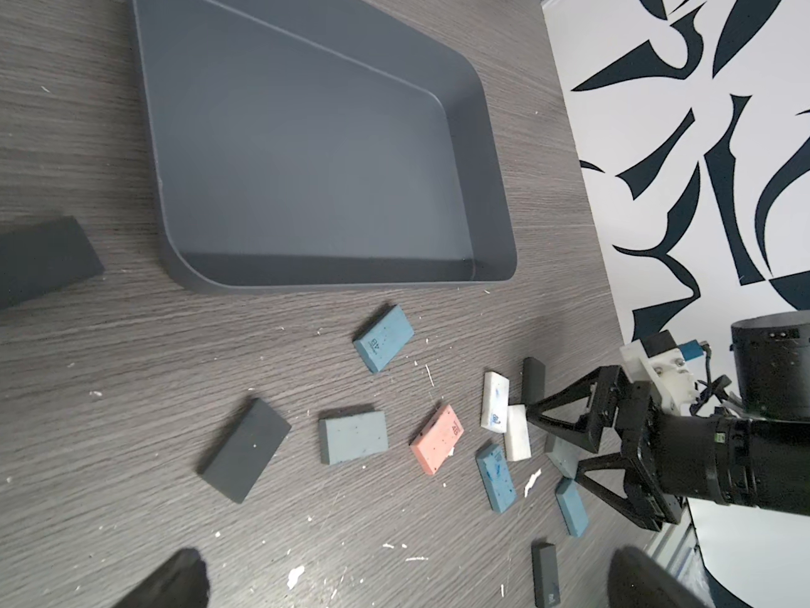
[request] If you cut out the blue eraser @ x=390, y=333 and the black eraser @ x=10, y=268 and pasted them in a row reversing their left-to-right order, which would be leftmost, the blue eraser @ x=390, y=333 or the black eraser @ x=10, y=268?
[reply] the blue eraser
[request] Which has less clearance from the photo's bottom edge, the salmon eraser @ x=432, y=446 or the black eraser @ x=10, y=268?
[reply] the salmon eraser
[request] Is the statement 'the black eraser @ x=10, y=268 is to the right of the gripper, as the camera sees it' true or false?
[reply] false
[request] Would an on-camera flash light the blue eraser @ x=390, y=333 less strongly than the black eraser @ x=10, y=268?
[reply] yes
